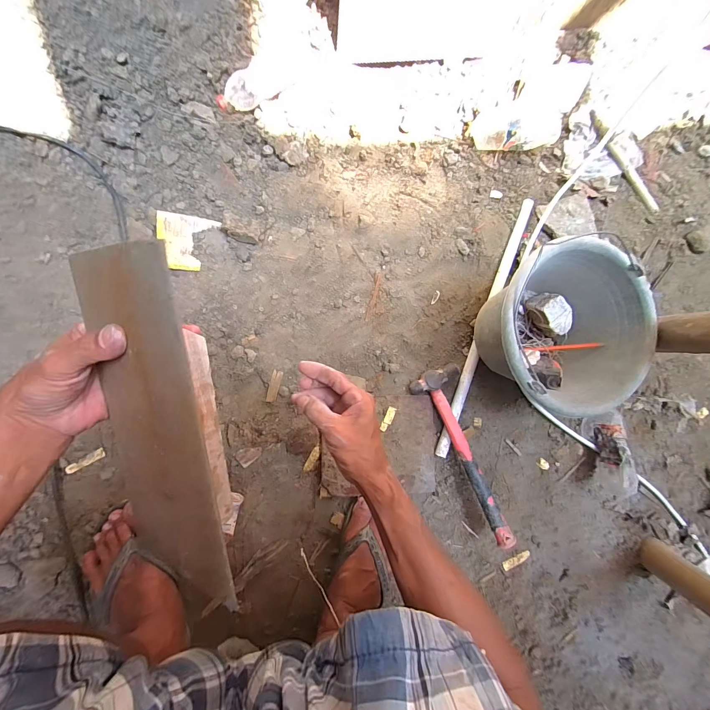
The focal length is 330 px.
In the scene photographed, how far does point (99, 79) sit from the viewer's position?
482 mm

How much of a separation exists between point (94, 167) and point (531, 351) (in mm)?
763

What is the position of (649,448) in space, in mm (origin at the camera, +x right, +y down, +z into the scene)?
(595, 189, 671)

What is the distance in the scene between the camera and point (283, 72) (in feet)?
1.775

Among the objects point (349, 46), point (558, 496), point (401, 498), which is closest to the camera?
point (401, 498)

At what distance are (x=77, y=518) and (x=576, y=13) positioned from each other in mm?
1231

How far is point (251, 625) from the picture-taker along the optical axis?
21.35 inches

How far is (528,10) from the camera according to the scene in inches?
24.19

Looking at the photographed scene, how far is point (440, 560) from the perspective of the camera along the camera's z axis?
0.363 metres

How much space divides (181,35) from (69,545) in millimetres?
775

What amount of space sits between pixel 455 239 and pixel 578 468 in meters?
0.504

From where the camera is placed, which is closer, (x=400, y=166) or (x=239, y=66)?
(x=239, y=66)

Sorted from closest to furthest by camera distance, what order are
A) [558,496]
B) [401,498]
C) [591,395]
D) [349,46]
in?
[401,498] → [591,395] → [349,46] → [558,496]

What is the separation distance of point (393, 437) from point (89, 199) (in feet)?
2.031

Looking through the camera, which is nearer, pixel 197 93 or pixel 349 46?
pixel 197 93

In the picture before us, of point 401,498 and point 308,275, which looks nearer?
point 401,498

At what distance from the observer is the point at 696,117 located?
2.290 ft

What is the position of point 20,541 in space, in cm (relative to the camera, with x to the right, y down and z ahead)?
(-48.8, 27.2, 48.4)

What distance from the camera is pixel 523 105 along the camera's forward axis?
2.124ft

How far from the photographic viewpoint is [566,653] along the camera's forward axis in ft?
1.991

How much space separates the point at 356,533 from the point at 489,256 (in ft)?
1.823

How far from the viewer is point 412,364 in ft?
2.033

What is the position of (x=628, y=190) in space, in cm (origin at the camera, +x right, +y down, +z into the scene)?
(56.2, -33.9, 68.2)
